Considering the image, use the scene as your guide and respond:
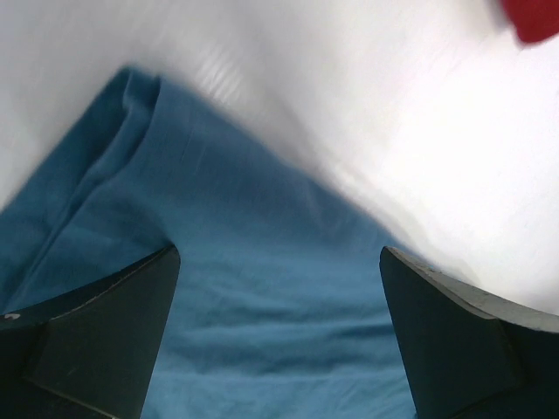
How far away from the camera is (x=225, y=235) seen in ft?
0.521

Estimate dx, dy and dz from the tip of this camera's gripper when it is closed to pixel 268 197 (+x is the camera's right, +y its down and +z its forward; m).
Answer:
(-0.003, -0.025, 0.006)

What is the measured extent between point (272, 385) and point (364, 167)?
0.174 meters

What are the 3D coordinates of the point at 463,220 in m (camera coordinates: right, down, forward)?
(0.123, 0.004, 0.226)

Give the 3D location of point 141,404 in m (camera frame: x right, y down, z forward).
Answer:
(-0.046, 0.063, 0.113)

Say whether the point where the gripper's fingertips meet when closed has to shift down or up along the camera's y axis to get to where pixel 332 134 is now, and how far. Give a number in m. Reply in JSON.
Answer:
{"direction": "up", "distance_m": 0.052}

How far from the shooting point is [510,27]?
153 mm

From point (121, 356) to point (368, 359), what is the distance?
0.775 feet

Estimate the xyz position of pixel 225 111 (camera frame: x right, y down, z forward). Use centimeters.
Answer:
(-2.0, -3.8, 12.7)

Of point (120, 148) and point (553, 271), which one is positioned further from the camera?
point (553, 271)

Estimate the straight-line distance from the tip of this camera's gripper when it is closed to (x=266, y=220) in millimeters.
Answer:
20

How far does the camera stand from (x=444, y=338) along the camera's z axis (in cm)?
9.1

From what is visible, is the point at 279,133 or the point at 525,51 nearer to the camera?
the point at 279,133

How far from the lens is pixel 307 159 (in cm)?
15.2

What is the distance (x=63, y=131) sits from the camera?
4.35 inches

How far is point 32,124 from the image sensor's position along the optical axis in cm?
10.6

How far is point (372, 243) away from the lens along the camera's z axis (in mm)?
202

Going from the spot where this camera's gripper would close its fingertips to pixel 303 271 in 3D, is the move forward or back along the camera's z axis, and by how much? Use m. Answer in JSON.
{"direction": "forward", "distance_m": 0.046}

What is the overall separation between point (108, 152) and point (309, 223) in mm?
96

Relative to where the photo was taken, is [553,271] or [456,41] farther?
[553,271]

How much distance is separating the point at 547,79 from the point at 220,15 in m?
0.179

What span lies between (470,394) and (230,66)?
0.390 ft

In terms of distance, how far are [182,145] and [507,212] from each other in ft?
0.757

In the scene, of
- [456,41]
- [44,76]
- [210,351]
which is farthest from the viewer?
[210,351]

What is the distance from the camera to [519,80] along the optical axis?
0.174 m

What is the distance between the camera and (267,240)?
0.170 meters

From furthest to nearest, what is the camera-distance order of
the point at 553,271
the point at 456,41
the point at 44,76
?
the point at 553,271 > the point at 456,41 > the point at 44,76
